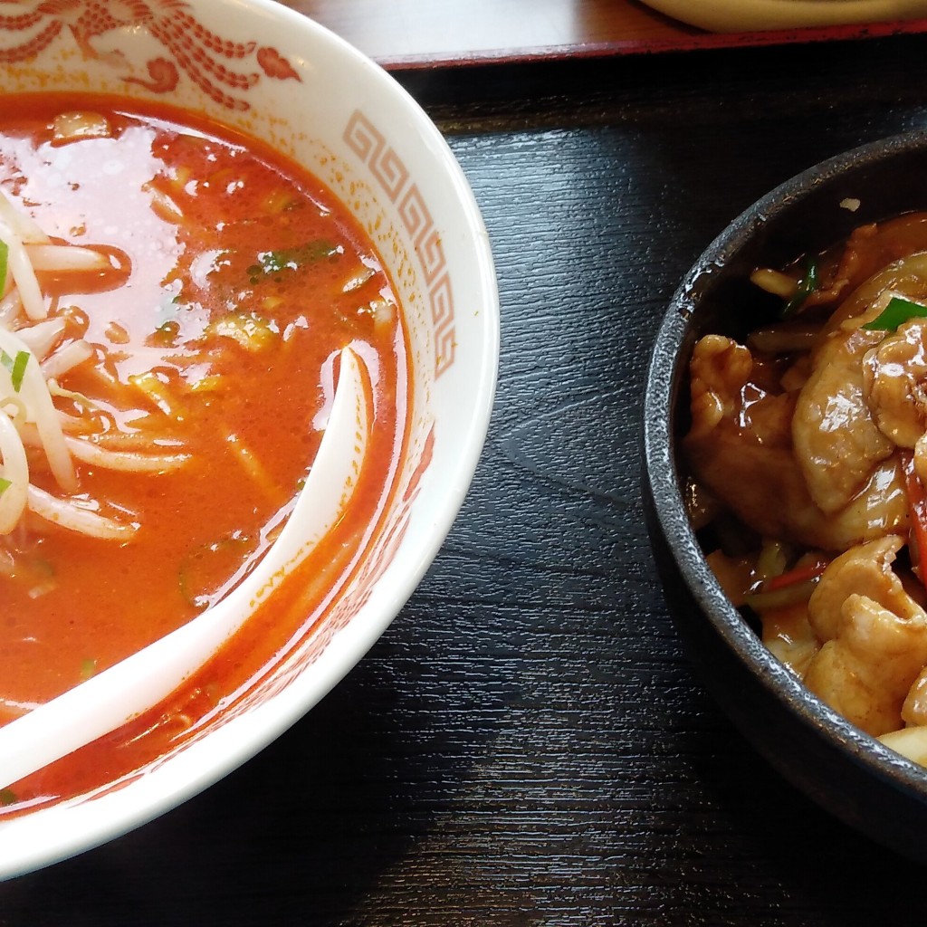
Along its longest axis, how long is the chopped scallion at pixel (291, 259) in cm?
2.3 centimetres
For the chopped scallion at pixel (291, 259) and the red chili pepper strip at pixel (796, 576), which is farther from the camera?
The chopped scallion
Camera distance of the green onion slice at pixel (802, 288) in cm?
30.7 centimetres
